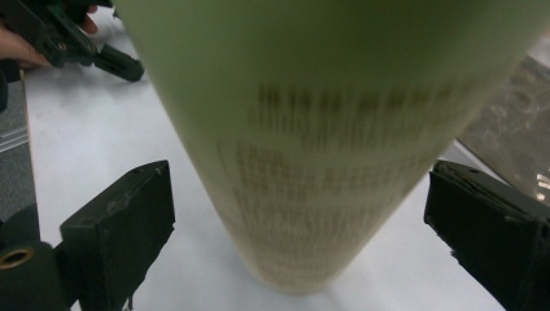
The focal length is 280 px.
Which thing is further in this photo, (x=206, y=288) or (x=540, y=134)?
(x=540, y=134)

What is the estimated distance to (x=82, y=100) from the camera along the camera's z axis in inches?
10.51

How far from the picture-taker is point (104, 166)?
225 millimetres

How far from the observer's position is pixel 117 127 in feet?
0.81

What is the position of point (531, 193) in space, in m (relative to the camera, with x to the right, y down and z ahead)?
(0.167, 0.025, 0.183)

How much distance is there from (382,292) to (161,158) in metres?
0.18

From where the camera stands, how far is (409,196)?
0.663ft

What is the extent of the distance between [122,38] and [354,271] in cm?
33.6

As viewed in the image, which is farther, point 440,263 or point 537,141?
point 537,141

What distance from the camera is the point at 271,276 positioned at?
0.463 feet

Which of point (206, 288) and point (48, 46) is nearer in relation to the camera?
point (206, 288)

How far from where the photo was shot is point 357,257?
17.9 cm

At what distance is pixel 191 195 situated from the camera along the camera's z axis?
0.682 feet

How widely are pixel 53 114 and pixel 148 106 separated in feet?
0.29

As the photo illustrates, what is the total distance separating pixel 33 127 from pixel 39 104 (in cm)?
2.9

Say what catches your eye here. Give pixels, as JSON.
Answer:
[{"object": "green pump bottle", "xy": [324, 143]}]

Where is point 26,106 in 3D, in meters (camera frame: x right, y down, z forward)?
(-0.235, -0.046, 0.266)

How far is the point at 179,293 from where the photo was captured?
0.17 meters
